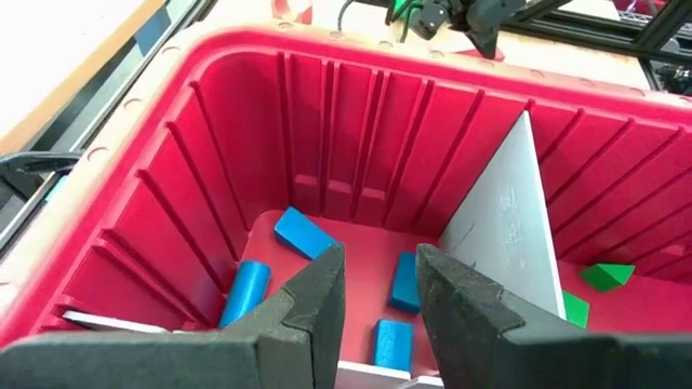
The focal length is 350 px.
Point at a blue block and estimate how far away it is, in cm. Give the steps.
Pixel: (303, 233)
Opposite edges: (293, 248), (313, 222)
Size in the image = sqrt((313 - 293)^2 + (248 - 222)^2) = 33 px
True size: about 3.3 cm
Depth = focal length * true size / size in the image = 350 * 3.3 / 33 = 35.0 cm
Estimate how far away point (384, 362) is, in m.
0.285
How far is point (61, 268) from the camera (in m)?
0.135
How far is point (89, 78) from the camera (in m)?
0.430
